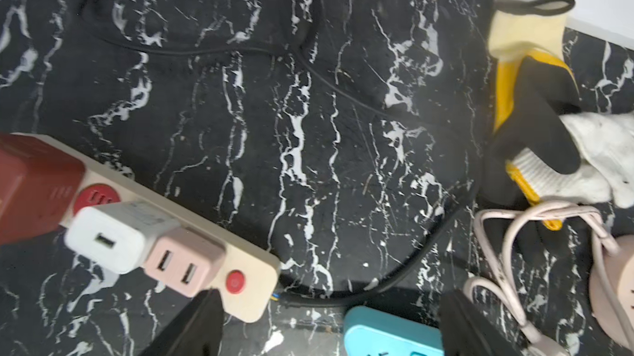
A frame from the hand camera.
[request] What lateral offset separates the cream power strip at (245, 281) from the gripper's fingertips, in m?
[reply] 0.070 m to the left
[request] What distance is the white charger at (113, 233) from the robot's fingertips, in m?
[reply] 0.168 m
[request] Forward distance along the tool axis, fingertips to the cream power strip at (245, 281), in m?
[reply] 0.111 m
